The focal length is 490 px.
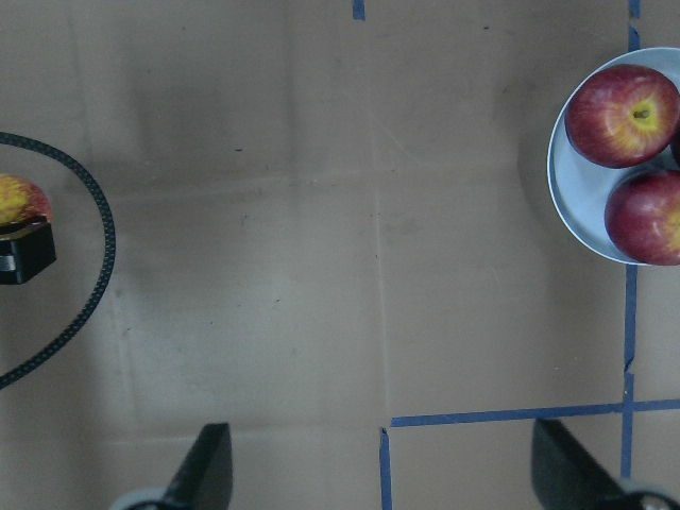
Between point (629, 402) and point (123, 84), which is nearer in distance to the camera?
point (123, 84)

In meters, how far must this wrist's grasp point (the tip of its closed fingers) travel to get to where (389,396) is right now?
0.328

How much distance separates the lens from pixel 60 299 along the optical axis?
1.525ft

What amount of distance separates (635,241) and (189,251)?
38.3cm

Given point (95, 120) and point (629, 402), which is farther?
point (629, 402)

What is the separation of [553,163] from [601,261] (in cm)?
10.6

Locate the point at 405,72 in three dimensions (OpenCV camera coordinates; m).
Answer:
(0.056, -0.161, 0.430)

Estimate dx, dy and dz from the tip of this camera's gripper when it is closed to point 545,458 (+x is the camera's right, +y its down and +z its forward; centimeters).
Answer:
(4.4, -0.2, -2.5)

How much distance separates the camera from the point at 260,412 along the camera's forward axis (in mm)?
481

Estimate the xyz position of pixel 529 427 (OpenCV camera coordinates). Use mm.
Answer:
(184, 167, 480)

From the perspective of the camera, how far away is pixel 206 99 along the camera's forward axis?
1.428ft

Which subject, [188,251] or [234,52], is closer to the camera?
[234,52]

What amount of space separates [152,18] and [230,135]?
11.8 centimetres

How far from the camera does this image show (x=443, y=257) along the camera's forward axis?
0.455m

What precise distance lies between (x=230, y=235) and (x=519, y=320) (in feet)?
0.922

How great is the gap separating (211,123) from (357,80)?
0.134 metres

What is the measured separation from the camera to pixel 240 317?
0.466 metres

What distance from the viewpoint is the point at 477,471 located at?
19.22 inches

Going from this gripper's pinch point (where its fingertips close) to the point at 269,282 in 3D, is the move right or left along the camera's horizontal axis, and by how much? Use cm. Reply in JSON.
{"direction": "left", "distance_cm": 7.9}

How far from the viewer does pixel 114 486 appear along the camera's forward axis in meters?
0.493

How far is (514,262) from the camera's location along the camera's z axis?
455mm

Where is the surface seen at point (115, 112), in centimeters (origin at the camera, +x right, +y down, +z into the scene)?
(-20.1, -12.9, 43.8)

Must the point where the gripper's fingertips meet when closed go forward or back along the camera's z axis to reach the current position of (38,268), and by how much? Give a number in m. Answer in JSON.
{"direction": "forward", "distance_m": 0.172}

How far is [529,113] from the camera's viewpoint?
0.434 metres

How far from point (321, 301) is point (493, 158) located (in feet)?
0.665
